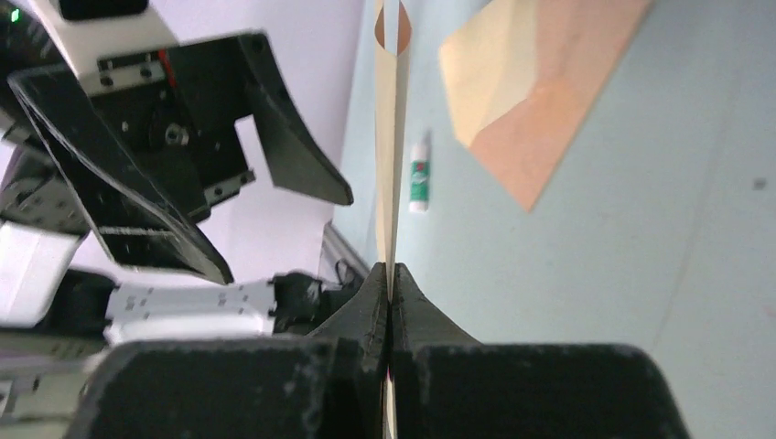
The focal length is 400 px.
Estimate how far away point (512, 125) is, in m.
0.341
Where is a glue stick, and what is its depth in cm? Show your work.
Position in the image: (418, 155)
Edges: (418, 211), (421, 141)
Size in the image = √((421 - 418)² + (211 - 141)²) = 70 px
Real size ≈ 8.8 cm
Depth = focal length × real size / size in the image = 400 × 8.8 / 70 = 50.3 cm
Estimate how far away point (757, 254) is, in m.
0.182
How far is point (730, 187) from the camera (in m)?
0.193
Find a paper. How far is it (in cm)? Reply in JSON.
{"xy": [529, 58], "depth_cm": 32.8}
